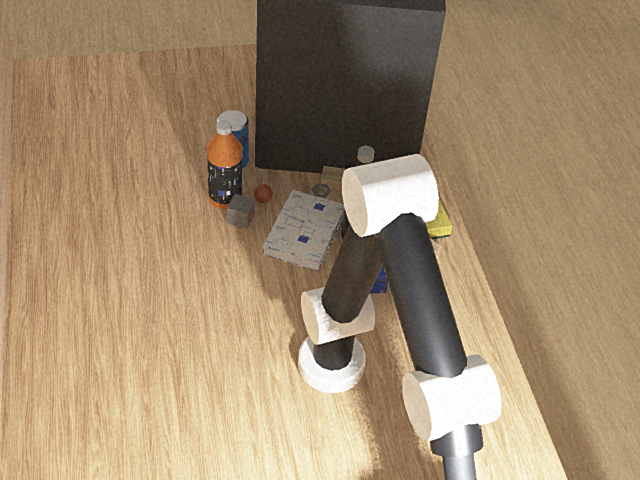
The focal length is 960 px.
the spot at pixel (131, 125) camera range: 2.15 metres
lens-to-ball located at (263, 193) distance: 1.98 metres
d(the spot at pixel (268, 142), the nut located at (321, 189)): 0.15 metres
the block located at (241, 211) distance from lens: 1.92 metres
the nut located at (321, 189) depth (from camera): 2.03 metres
nearest pick (the spot at pixel (84, 5), the spot at pixel (258, 102)): the spot at pixel (258, 102)
depth of the spot at pixel (428, 261): 1.24 metres
the spot at pixel (101, 135) camera distance: 2.12 metres
